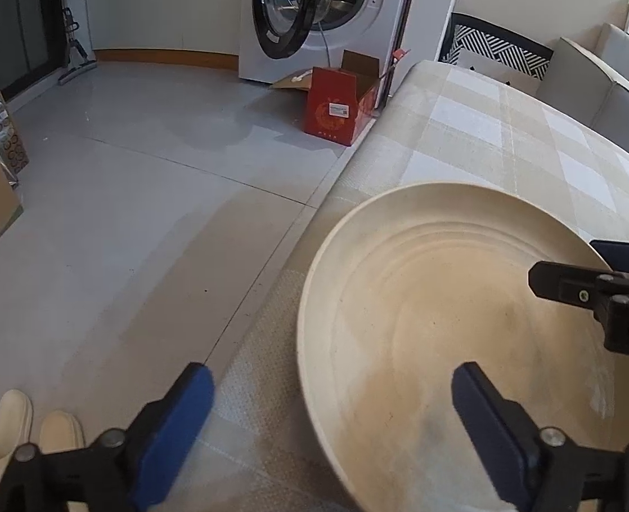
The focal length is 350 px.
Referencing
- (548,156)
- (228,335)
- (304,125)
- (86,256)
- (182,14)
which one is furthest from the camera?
(182,14)

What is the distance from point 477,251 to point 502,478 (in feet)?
0.449

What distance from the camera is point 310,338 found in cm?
12.0

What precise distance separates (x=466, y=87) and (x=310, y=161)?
0.634m

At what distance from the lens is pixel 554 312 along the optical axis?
0.160m

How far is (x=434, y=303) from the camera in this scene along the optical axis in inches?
6.23

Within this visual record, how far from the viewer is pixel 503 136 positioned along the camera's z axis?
300mm

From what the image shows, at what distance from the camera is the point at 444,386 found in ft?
0.431

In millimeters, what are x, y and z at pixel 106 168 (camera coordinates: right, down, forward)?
(-647, -276, 906)

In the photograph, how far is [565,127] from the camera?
0.372 metres

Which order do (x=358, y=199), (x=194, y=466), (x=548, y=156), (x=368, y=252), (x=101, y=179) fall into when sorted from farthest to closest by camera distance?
(x=101, y=179)
(x=548, y=156)
(x=358, y=199)
(x=368, y=252)
(x=194, y=466)

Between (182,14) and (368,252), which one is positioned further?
(182,14)

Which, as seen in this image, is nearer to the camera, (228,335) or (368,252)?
(368,252)

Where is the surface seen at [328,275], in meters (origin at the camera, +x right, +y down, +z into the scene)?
(0.006, 0.008, 0.141)

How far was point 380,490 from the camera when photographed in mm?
96

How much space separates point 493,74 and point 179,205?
150.8 centimetres

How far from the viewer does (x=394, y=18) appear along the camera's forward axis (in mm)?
930

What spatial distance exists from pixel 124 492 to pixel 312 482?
75mm

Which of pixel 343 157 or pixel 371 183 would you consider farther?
pixel 343 157

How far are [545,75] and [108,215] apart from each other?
1.819 meters

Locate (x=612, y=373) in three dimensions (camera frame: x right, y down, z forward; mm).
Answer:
(167, 64, 131)

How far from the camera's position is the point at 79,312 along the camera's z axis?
1.988ft

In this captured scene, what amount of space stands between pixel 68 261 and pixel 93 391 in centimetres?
34.2
